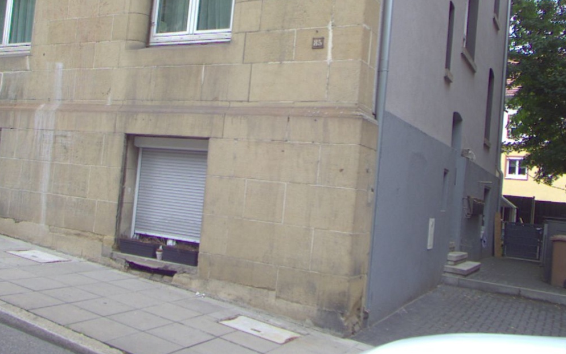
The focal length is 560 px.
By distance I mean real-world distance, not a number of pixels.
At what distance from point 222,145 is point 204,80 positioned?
943 mm

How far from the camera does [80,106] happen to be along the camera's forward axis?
8.15 m

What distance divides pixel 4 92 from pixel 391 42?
20.7 feet

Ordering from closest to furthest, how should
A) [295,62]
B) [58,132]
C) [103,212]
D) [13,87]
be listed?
[295,62], [103,212], [58,132], [13,87]

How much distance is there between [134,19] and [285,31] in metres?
2.49

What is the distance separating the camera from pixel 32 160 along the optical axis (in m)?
8.53

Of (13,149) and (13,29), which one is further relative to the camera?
(13,29)

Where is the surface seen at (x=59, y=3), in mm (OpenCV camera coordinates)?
(-3532, -2634, 8592)

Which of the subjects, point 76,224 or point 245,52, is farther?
point 76,224

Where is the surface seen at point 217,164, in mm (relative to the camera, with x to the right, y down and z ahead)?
(-830, -152, 6974)

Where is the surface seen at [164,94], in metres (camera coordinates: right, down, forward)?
(-1.62, -1.07, 7.53)

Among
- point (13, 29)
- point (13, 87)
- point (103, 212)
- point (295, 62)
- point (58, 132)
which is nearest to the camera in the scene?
point (295, 62)

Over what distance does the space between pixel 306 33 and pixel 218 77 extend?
1280mm

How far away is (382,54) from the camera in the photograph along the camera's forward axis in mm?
6736

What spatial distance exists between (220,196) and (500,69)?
12.5 metres

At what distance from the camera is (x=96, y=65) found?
8.17 metres

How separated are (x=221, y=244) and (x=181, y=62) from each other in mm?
2408

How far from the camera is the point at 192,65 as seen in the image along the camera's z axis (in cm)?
735

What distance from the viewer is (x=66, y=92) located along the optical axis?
8.40 metres

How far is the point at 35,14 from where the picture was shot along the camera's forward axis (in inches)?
347

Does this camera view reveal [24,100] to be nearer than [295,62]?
No

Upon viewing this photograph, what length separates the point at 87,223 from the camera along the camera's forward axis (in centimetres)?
790

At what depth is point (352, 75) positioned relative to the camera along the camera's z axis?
634 centimetres
